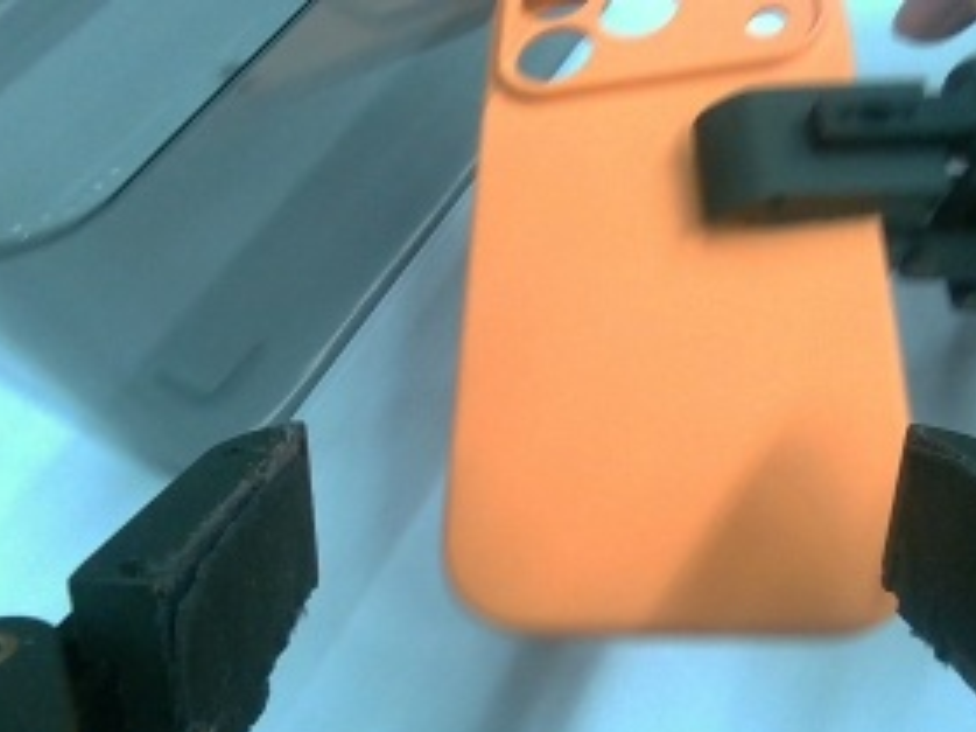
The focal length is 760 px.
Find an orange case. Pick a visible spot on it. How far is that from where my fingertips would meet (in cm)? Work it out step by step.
Where the fingertips would meet: pixel (600, 471), depth ≈ 11.4 cm
Orange case: pixel (680, 422), depth ≈ 12.5 cm
Forward = object depth - fingertip depth = 12.5 - 11.4 = 1.1 cm
Right of the fingertips ≈ 1.4 cm
Down from the fingertips ≈ -0.7 cm
Distance = √(forward² + right² + down²) = √(1.1² + 1.4² + (-0.7)²) = 1.9 cm
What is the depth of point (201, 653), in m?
0.066
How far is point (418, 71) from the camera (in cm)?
24.4
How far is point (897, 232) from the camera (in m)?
0.144
